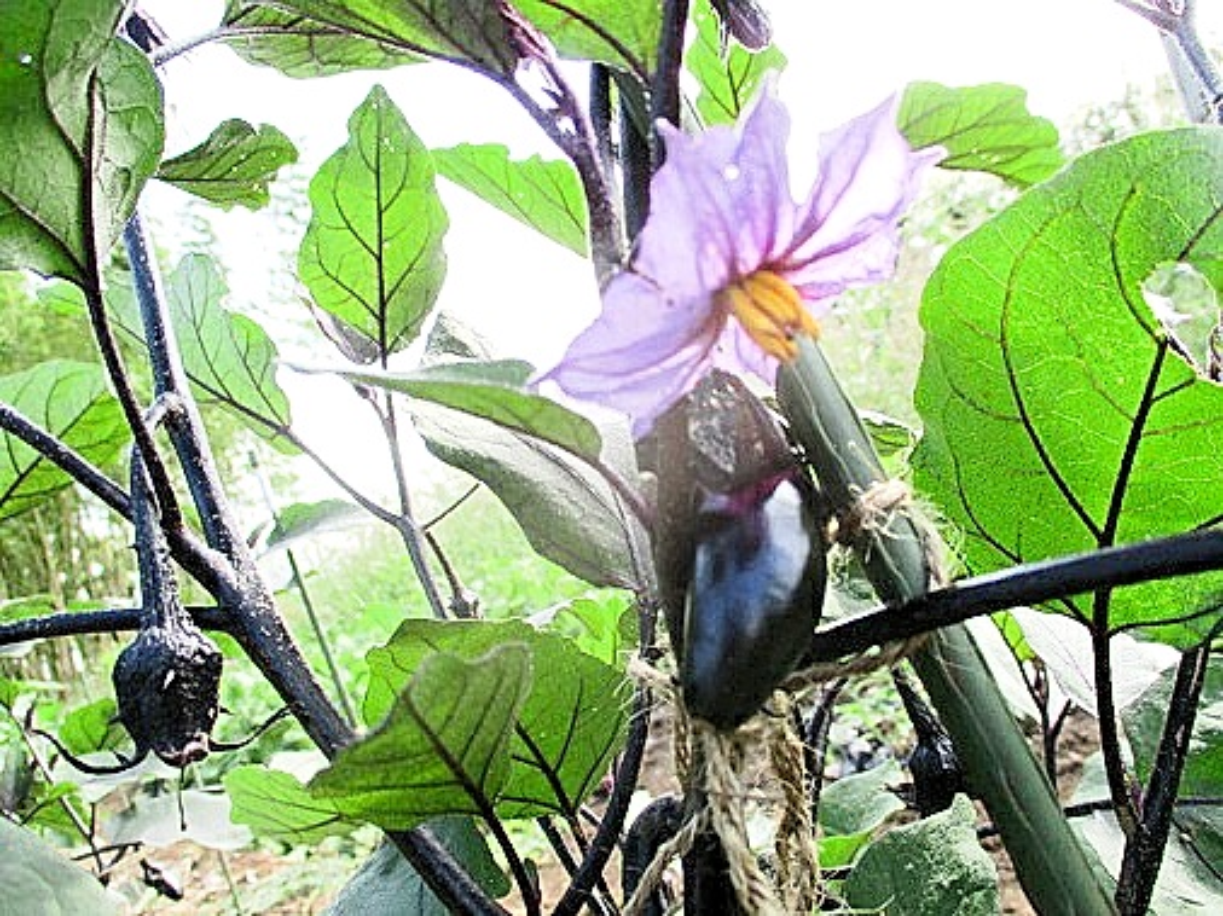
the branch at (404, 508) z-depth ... 56 cm.
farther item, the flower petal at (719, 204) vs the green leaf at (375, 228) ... The green leaf.
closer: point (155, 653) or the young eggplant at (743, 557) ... The young eggplant at (743, 557).
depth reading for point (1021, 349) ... 39 cm.
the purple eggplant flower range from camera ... 33 cm.
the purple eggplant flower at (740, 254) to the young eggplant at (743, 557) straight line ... 5 cm.
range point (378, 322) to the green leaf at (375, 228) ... 3 cm.
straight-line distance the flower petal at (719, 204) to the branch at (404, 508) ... 25 cm.
